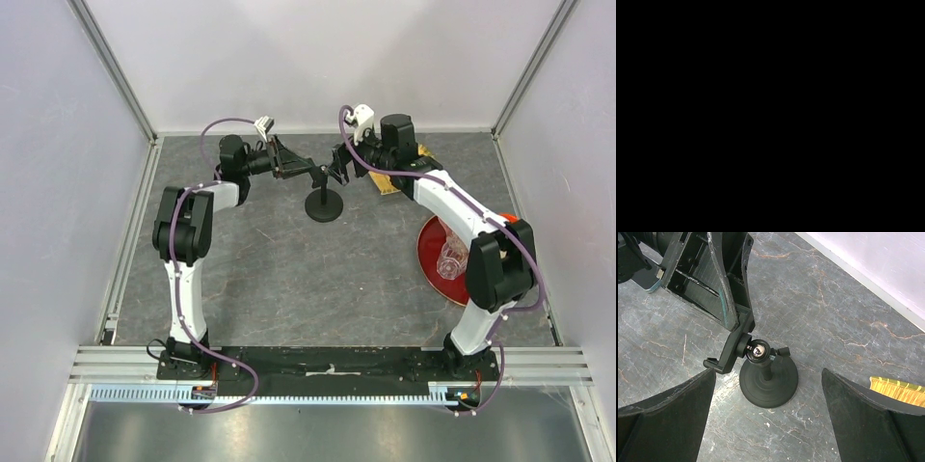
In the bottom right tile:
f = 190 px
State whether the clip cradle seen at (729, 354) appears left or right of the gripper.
Should be left.
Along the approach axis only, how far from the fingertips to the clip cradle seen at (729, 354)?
0.037m in the pointing direction.
